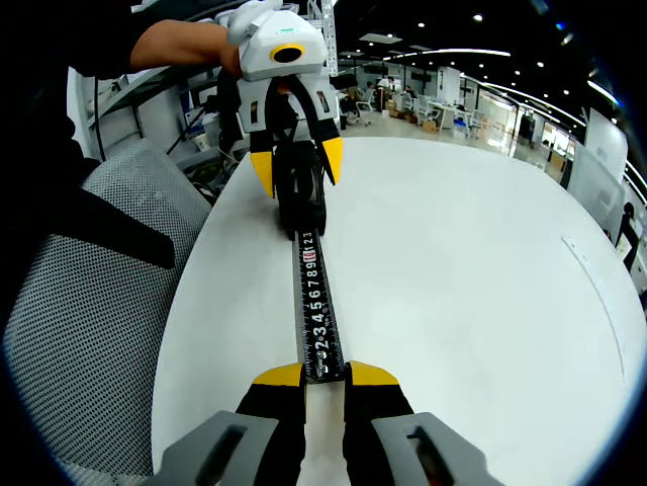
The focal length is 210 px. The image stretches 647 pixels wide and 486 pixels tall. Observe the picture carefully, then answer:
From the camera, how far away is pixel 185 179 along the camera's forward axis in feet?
0.861

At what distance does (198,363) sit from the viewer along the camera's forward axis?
0.423ft

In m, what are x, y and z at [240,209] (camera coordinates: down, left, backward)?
(-0.066, 0.116, -0.270)

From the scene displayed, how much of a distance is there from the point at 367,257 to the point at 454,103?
5.544 meters

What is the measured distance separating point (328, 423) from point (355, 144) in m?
0.497

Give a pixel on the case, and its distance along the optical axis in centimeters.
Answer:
[302,192], 19.4 centimeters

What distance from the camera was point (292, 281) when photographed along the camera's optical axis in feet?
0.590

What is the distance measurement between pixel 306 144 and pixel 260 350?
0.198 m

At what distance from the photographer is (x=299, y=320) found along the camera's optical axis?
15.4 centimetres

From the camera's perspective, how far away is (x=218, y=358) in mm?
133

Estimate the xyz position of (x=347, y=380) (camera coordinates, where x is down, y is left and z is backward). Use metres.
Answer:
(0.060, -0.011, -0.092)

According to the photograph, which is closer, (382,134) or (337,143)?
(337,143)

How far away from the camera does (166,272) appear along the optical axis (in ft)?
0.652

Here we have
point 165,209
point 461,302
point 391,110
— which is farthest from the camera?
point 391,110

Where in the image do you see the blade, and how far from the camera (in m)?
[312, 311], 0.144 m

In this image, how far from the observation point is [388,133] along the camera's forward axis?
9.967ft

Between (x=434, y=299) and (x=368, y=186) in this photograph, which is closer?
(x=434, y=299)

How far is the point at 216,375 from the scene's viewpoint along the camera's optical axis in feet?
0.407

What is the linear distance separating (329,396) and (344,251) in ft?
0.416
